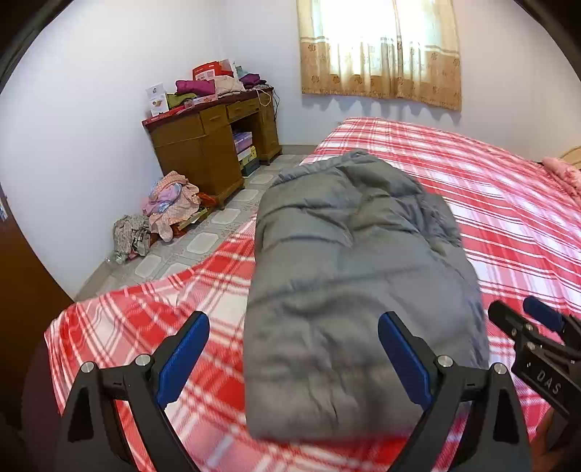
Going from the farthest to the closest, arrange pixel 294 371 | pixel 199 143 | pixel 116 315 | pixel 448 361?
pixel 199 143, pixel 116 315, pixel 294 371, pixel 448 361

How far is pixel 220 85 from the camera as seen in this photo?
1.325 m

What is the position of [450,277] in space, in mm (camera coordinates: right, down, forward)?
(144, 26, 167)

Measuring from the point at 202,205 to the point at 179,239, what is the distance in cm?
30.0

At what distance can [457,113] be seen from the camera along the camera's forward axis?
134.0cm

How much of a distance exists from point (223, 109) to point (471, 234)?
1.566 m

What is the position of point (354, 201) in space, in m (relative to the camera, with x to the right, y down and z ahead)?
(0.077, -0.060, 0.268)

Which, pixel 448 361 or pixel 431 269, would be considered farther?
pixel 431 269

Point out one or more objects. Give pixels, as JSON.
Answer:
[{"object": "plaid bed", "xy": [508, 203]}]

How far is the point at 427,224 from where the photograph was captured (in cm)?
26.2

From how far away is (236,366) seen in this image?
0.197 m

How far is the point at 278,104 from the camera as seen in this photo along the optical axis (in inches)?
75.14

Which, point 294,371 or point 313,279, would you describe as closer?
point 294,371

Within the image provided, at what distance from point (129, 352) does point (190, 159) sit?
1433mm

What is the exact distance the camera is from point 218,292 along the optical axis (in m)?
0.278

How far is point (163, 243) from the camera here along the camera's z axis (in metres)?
1.347

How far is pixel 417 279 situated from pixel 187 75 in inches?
87.36

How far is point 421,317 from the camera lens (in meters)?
0.141
